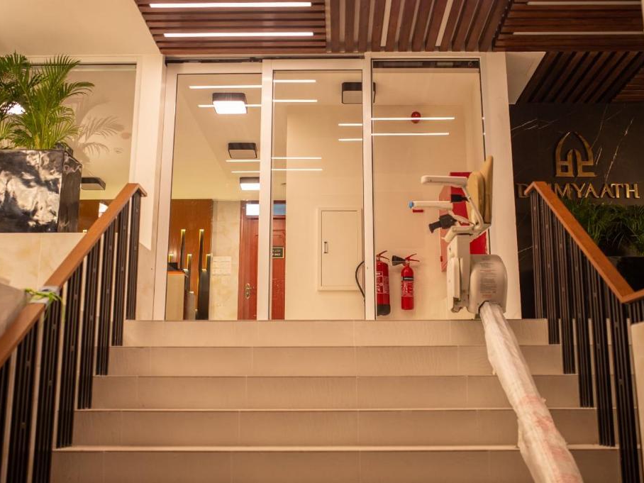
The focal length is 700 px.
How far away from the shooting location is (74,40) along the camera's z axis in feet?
21.4

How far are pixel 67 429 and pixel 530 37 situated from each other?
514cm

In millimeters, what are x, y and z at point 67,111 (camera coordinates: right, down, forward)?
(-2420, -1236, 6694)

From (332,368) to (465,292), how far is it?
3.34 feet

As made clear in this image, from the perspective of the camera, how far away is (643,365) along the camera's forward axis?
2.52 metres

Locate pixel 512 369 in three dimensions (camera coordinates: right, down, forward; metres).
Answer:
(1.00, 0.67, 3.64)

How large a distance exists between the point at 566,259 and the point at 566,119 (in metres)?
3.74

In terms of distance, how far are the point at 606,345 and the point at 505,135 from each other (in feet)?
10.4

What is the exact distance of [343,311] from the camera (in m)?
6.61

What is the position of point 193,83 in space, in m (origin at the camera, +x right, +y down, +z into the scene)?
(-1.29, -1.60, 7.08)

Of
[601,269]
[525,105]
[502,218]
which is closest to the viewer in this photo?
[601,269]

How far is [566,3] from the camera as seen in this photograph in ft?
19.7

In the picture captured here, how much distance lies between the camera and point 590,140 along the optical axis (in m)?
7.85

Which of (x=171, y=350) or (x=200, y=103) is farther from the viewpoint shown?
(x=200, y=103)

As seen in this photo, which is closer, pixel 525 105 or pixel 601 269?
pixel 601 269

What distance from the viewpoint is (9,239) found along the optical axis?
520 cm

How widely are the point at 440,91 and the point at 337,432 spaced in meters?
4.20

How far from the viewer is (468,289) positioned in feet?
15.1

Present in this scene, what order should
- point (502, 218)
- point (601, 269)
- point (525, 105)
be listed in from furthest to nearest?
point (525, 105) → point (502, 218) → point (601, 269)

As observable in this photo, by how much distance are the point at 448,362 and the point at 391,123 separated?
315 centimetres

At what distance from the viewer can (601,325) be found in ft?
13.1

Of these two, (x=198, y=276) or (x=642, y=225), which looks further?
(x=198, y=276)

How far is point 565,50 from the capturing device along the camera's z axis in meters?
6.60
